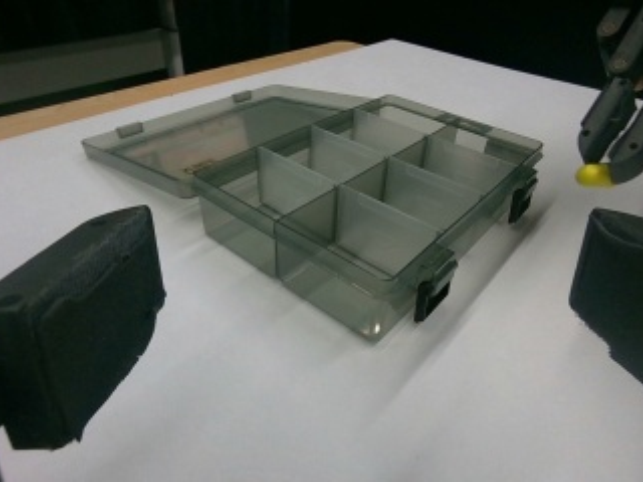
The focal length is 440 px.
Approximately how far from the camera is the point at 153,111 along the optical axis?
40.7cm

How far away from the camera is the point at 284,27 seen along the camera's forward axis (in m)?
1.775

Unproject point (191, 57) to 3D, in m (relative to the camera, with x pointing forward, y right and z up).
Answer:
(1.730, -0.509, 0.724)

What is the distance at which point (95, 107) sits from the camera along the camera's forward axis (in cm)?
45.0

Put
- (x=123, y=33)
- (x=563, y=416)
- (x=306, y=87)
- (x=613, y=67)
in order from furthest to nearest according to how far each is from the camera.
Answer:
1. (x=123, y=33)
2. (x=306, y=87)
3. (x=613, y=67)
4. (x=563, y=416)

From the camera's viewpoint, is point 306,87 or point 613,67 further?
point 306,87

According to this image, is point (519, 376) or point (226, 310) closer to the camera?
point (519, 376)

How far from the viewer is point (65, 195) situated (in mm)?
290

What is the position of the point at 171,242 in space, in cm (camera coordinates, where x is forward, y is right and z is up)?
(25.7, -8.7, -0.1)

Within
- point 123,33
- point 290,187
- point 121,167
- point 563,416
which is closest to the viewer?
point 563,416

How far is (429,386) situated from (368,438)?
37 mm

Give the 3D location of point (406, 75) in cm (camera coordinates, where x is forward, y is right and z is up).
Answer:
(54.0, 10.7, 20.7)

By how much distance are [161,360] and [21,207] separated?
0.162 m

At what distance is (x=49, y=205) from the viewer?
0.280m

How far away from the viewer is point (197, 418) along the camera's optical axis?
0.171 meters

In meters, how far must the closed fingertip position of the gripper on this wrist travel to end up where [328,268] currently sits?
0.084

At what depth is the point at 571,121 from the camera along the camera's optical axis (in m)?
0.446

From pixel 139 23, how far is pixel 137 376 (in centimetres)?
172.0

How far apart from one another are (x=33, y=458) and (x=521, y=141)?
0.319 m

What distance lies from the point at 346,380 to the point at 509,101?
0.418m

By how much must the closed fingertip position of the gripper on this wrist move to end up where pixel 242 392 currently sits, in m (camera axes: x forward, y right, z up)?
(0.074, -0.041, -0.067)

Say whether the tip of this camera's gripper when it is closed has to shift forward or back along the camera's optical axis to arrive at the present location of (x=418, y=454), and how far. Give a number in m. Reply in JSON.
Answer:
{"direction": "forward", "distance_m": 0.055}

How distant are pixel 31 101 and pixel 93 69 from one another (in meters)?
0.231

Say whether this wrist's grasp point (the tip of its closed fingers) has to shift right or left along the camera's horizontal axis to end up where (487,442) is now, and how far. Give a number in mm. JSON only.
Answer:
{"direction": "right", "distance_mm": 57}

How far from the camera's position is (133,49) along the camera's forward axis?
160.9cm

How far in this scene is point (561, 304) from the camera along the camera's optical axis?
23.1 cm

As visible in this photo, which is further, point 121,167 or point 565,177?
point 565,177
